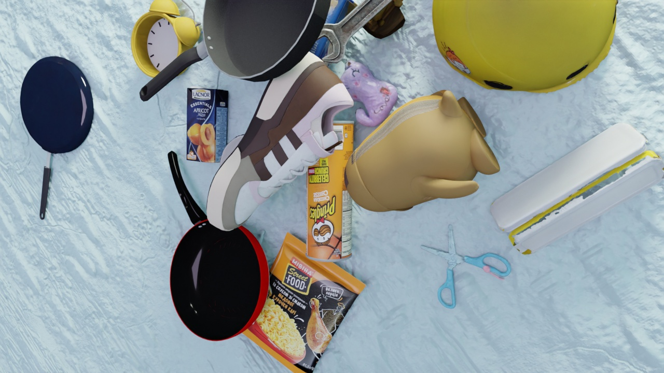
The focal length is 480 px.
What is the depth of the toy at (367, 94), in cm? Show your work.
Edge pixels: (340, 77), (390, 112)
True size across the line of sight ≈ 9.3 cm
Size in the image = √((390 - 340)² + (112 - 77)²) = 61 px
Distance = focal length × true size / size in the image = 480 × 9.3 / 61 = 73.2 cm
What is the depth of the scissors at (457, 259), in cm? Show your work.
Edge pixels: (438, 300), (507, 259)
True size across the line of sight ≈ 12.2 cm
Size in the image = √((507 - 438)² + (300 - 259)²) = 80 px
Distance = focal length × true size / size in the image = 480 × 12.2 / 80 = 73.2 cm
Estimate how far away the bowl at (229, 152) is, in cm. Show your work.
Edge pixels: (228, 143), (269, 196)
True size across the line of sight ≈ 11.3 cm
Size in the image = √((269 - 228)² + (196 - 143)²) = 67 px
Distance = focal length × true size / size in the image = 480 × 11.3 / 67 = 81.0 cm
